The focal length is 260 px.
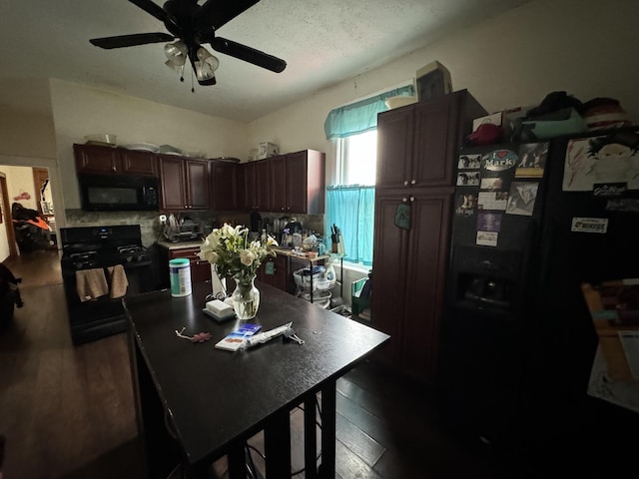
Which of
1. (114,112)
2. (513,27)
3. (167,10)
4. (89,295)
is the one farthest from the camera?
(114,112)

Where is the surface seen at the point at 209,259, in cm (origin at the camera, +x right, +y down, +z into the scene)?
(-50, 9, 117)

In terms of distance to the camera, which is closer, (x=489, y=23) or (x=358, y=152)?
(x=489, y=23)

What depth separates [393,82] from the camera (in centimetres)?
254

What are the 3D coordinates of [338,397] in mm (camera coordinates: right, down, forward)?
(143, 1161, 1881)

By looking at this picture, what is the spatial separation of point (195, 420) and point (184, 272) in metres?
0.98

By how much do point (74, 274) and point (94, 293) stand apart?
26 centimetres

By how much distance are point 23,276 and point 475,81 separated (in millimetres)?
7602

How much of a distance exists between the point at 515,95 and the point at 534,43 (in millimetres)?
331

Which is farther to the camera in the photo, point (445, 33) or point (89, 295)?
point (89, 295)

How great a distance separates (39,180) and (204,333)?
10.1 m

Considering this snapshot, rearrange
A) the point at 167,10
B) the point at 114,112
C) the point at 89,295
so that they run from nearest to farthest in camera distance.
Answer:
the point at 167,10 → the point at 89,295 → the point at 114,112

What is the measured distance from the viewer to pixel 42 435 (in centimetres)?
157

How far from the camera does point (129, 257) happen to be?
2.83 m

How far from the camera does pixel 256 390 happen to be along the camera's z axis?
0.78 metres

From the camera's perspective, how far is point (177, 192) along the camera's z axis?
3576mm

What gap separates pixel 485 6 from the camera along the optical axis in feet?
6.00

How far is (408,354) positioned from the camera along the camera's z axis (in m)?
1.99

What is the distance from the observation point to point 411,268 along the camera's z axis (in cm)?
193

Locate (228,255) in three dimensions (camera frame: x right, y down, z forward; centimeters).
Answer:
(-41, 7, 116)

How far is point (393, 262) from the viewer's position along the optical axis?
2.03 m

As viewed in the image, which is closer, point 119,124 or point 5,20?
point 5,20

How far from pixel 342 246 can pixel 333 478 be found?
2.02 metres
